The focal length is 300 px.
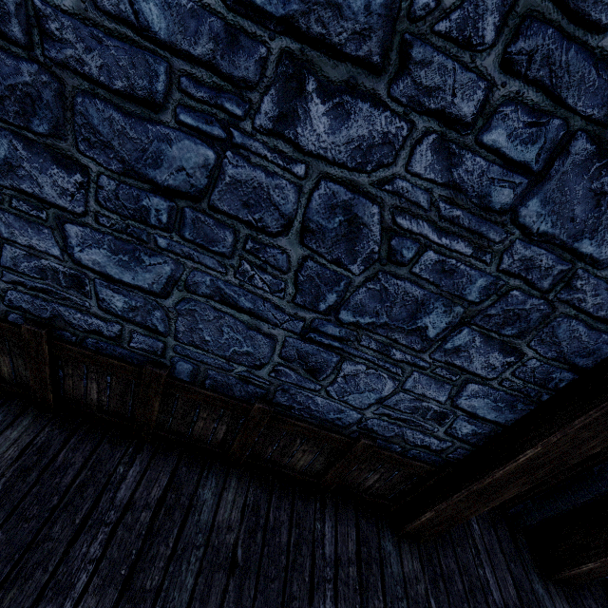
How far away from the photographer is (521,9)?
3.93 feet

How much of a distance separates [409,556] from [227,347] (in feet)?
10.00

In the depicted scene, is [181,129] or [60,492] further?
[60,492]

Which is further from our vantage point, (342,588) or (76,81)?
(342,588)

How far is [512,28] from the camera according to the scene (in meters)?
1.23

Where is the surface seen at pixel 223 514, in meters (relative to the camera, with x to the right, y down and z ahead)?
(-0.75, 1.98, 2.86)

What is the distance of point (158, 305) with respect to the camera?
2178 mm

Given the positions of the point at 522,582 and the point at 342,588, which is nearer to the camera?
the point at 342,588

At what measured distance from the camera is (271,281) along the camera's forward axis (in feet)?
6.52

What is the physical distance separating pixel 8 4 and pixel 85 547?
3.36 m

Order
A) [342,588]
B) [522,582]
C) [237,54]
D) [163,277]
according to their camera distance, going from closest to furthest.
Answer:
1. [237,54]
2. [163,277]
3. [342,588]
4. [522,582]

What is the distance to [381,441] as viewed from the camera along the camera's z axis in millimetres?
2846

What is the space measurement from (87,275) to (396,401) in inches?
98.6

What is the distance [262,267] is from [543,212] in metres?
1.59

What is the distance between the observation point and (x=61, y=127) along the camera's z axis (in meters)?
1.58

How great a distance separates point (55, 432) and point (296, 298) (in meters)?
2.69

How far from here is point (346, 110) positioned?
1.43 meters

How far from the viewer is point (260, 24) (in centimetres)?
129

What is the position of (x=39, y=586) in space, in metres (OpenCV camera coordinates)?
(-1.83, 1.96, 2.11)

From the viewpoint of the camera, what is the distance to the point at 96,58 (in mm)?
1404

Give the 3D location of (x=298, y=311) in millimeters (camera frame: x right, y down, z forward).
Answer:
(-36, 49, 2100)

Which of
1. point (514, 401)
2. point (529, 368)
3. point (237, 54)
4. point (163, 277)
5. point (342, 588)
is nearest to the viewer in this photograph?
point (237, 54)

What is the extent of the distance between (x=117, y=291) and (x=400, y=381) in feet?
7.22
